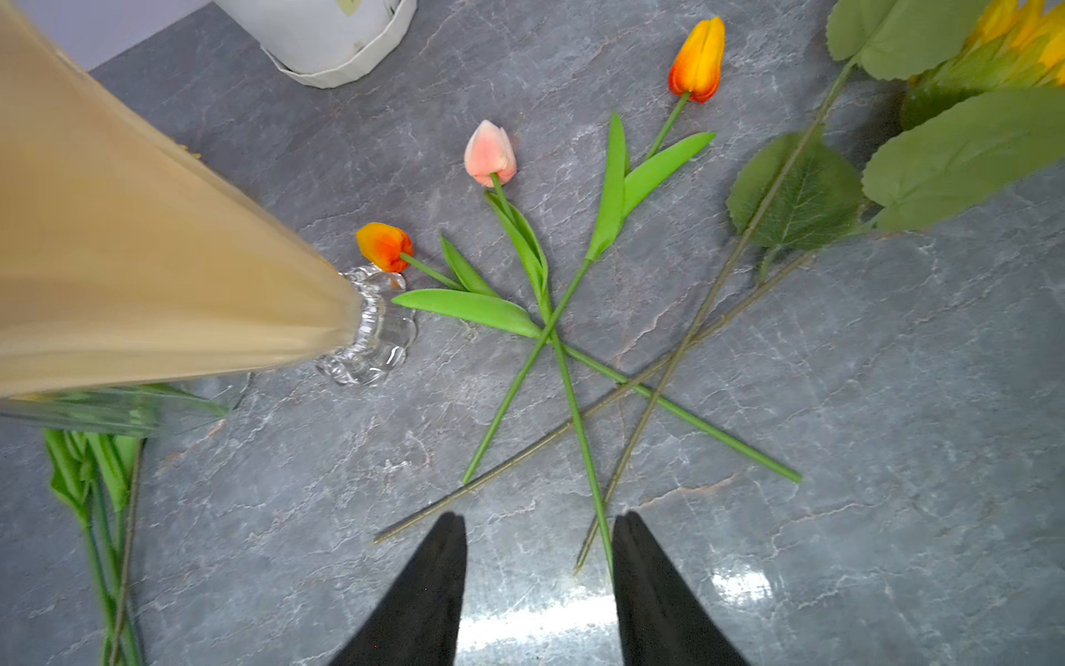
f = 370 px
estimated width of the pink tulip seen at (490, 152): 3.9 centimeters
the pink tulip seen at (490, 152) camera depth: 26.6 centimeters
